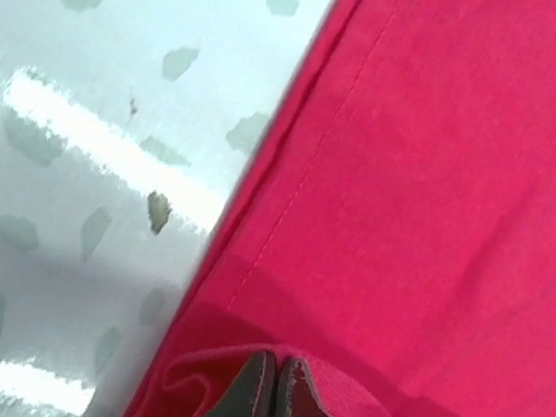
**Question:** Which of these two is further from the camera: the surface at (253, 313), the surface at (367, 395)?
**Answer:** the surface at (367, 395)

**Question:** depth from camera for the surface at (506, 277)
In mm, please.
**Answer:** 255 millimeters

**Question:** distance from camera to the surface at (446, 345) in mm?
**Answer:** 242 millimeters

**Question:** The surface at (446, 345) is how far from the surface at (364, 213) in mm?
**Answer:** 78 millimeters

